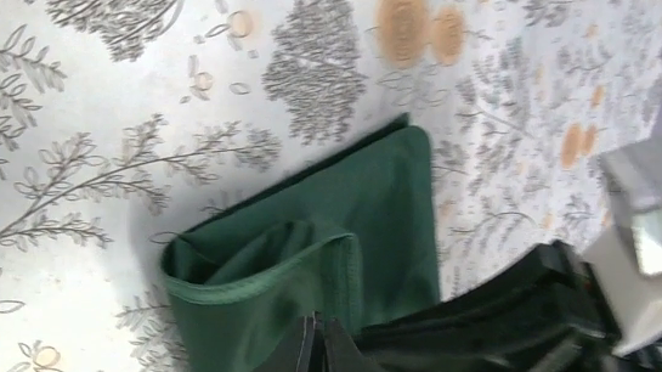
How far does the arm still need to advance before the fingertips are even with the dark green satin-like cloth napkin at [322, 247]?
56mm
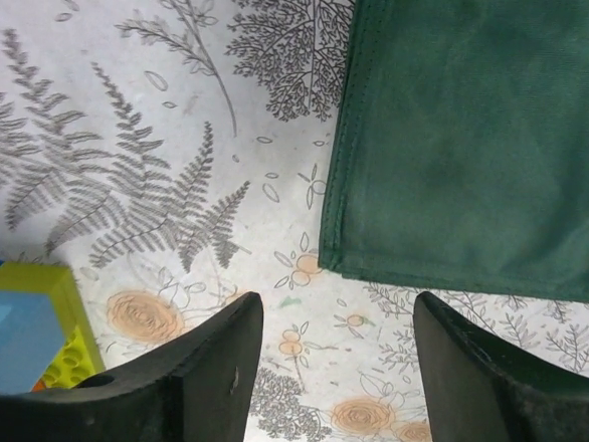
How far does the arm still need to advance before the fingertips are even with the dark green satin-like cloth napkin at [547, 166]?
50mm
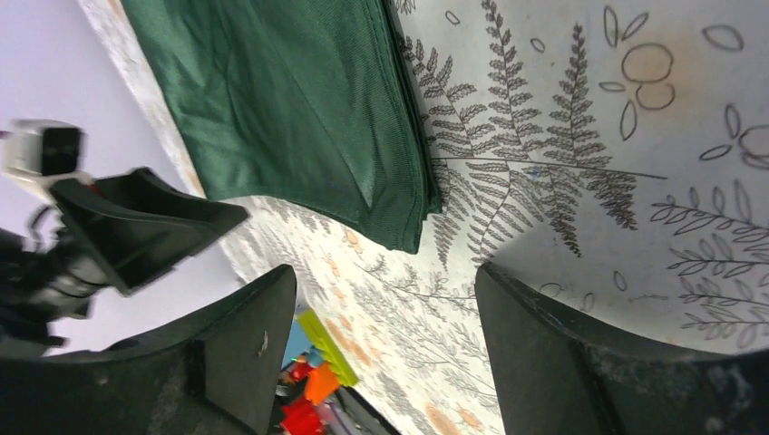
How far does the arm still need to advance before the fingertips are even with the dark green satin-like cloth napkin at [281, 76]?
87mm
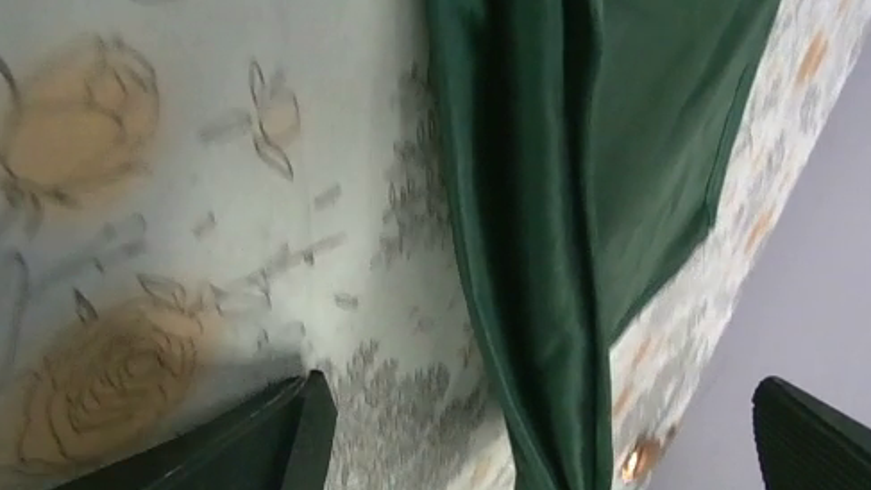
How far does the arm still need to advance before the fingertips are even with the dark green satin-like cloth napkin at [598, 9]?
66mm
